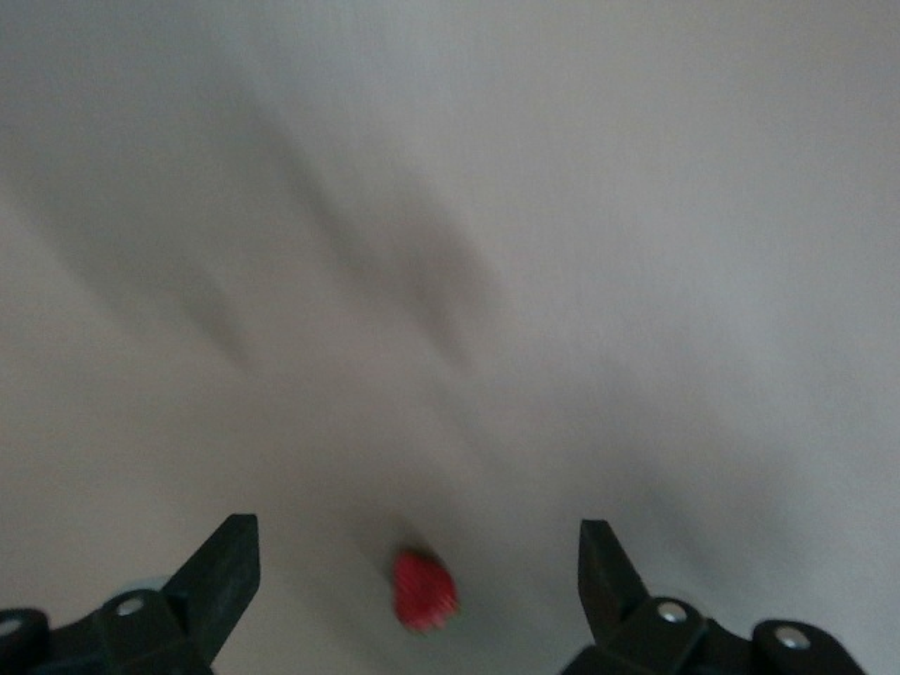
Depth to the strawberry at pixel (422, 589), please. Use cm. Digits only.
25.8

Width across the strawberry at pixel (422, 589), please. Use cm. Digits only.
3.2

